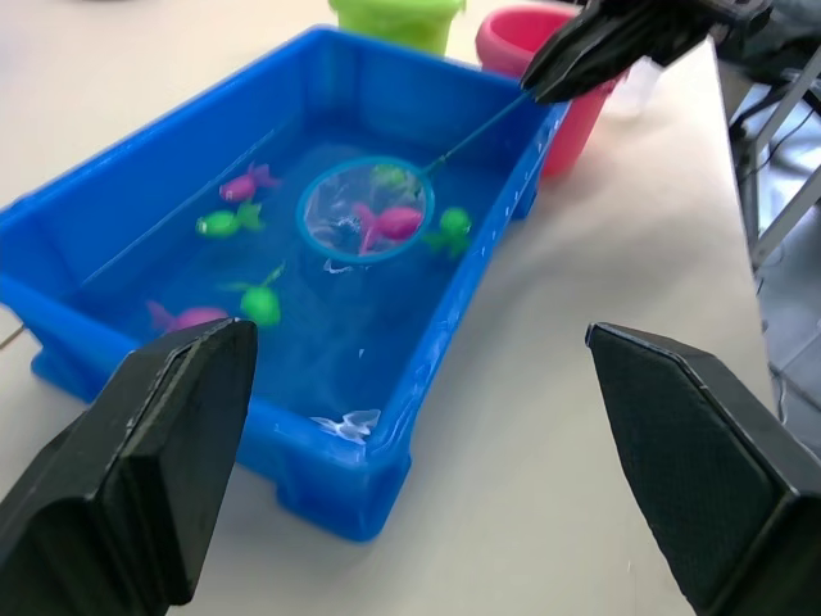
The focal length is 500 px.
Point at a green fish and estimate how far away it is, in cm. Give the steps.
Pixel: (221, 223)
Edges: (197, 227), (258, 214)
Size in pixels = √((258 − 197)² + (227 − 214)²) = 62 px
Real size ≈ 3.4 cm
Depth = focal length × real size / size in pixels = 500 × 3.4 / 62 = 27.4 cm
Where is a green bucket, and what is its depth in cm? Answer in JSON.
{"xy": [417, 25], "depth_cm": 35.6}
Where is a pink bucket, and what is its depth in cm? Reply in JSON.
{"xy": [500, 57], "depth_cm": 28.1}
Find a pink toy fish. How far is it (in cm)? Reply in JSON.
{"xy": [240, 189], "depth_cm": 28.5}
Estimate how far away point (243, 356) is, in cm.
8.9
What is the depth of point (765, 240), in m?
1.26
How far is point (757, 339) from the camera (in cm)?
27.5
